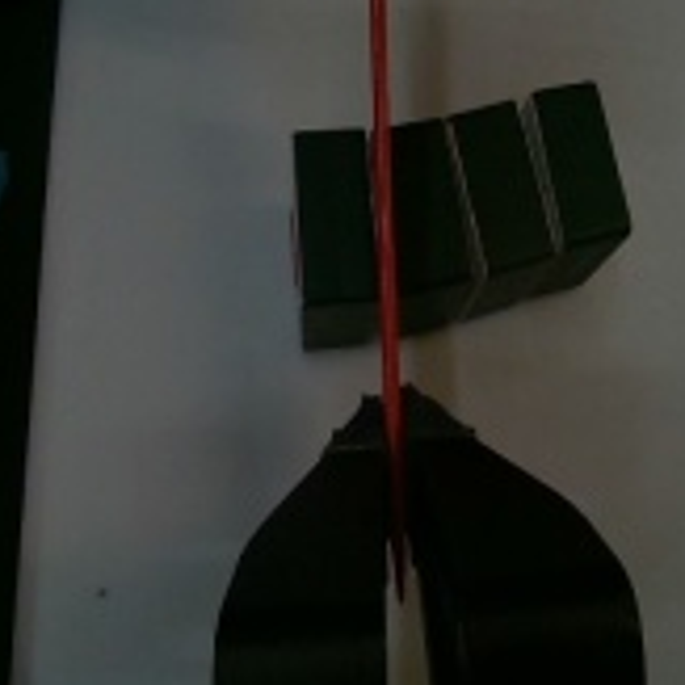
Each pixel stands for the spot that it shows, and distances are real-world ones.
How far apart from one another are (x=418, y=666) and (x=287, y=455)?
5.5 centimetres

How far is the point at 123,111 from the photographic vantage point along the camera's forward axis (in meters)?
0.201

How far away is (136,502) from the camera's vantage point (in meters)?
0.179

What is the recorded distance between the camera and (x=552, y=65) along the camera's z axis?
0.684 feet

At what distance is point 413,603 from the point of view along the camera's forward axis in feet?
0.578

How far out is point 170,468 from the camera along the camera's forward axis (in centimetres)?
18.1

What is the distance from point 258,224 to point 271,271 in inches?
0.46

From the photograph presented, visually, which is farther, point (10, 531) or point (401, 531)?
point (10, 531)

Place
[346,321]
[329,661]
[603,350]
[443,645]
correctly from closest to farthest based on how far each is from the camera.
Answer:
[329,661], [443,645], [346,321], [603,350]

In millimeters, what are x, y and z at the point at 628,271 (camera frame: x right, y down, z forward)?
(89, -17, 196)

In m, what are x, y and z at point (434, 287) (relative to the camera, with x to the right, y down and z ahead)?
(0.023, -0.010, 0.160)

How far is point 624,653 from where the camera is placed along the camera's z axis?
0.071 m

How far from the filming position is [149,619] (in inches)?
6.85

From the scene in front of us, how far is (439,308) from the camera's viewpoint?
174 millimetres

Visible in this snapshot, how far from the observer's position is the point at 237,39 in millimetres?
206

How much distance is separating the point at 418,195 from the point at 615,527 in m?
0.092

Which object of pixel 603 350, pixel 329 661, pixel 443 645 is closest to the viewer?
pixel 329 661

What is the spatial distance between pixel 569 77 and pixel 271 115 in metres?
0.098

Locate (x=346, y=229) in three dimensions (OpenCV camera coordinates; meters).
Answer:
(0.001, -0.021, 0.160)

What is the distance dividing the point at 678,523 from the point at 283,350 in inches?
4.74

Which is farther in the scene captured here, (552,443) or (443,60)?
(443,60)

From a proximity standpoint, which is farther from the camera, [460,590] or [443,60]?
[443,60]

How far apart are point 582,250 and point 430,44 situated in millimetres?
80
